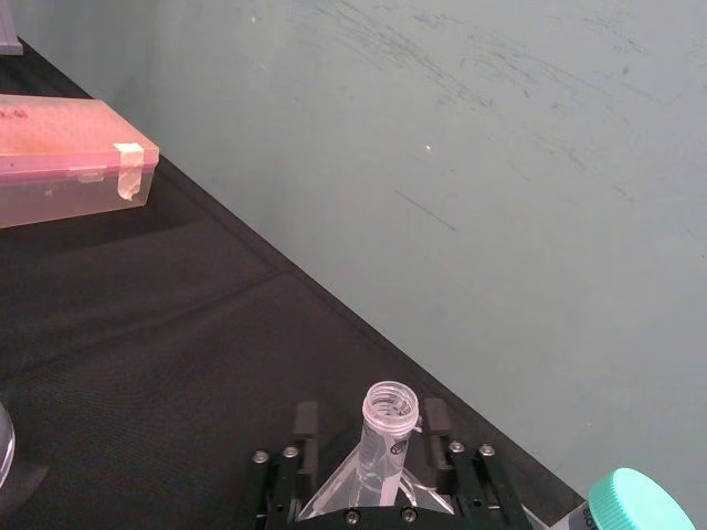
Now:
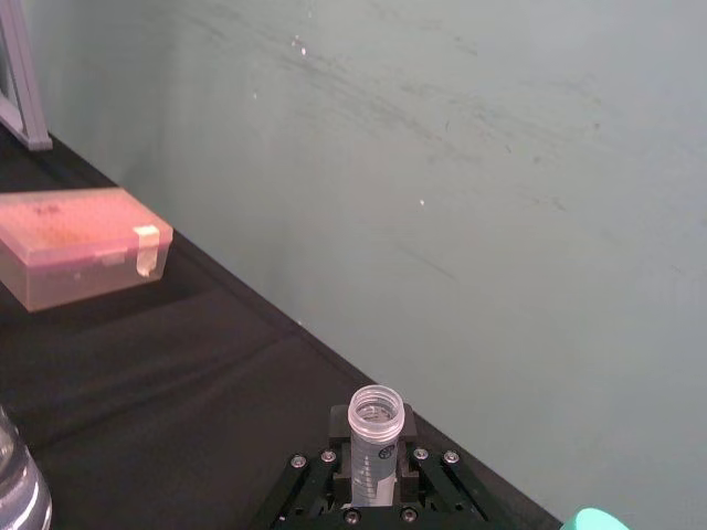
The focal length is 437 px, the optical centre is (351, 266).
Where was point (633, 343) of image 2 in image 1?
[633, 306]
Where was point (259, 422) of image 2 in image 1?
[249, 362]
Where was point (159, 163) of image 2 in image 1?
[147, 90]
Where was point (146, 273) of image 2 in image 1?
[128, 197]
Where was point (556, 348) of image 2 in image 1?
[553, 306]
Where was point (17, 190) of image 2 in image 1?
out of view
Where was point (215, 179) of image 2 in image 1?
[208, 111]
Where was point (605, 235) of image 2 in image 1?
[619, 192]
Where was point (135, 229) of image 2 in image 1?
[116, 145]
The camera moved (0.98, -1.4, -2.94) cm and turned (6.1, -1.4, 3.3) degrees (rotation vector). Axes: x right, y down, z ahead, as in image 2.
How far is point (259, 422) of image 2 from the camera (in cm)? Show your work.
Match in image 1: (249, 362)
Lens distortion: small
With the camera's turn undone = (249, 362) rotated by (-6.1, 1.4, -3.3) degrees = (264, 417)
Parallax in x = 264 - 259 = 5 px, too small to triangulate
Depth by eye ≈ 31.1 cm
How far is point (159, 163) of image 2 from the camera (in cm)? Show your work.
Match in image 1: (147, 90)
Lens distortion: small
With the camera's turn undone = (147, 90) rotated by (-6.1, 1.4, -3.3) degrees = (159, 155)
Parallax in y = 155 - 163 = -8 px, too small to triangulate
Depth by eye ≈ 102.6 cm
